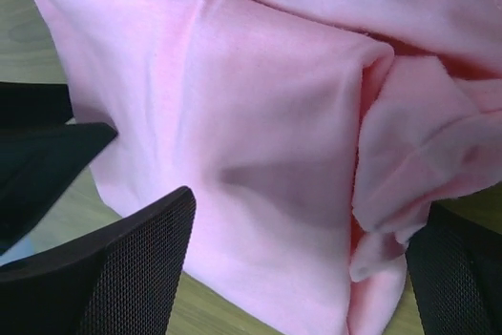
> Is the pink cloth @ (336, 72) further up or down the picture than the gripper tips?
The pink cloth @ (336, 72) is further up in the picture.
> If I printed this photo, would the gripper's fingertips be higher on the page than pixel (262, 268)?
Yes.
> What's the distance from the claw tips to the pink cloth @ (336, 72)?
The distance separating the pink cloth @ (336, 72) from the fingertips is 0.062 meters.
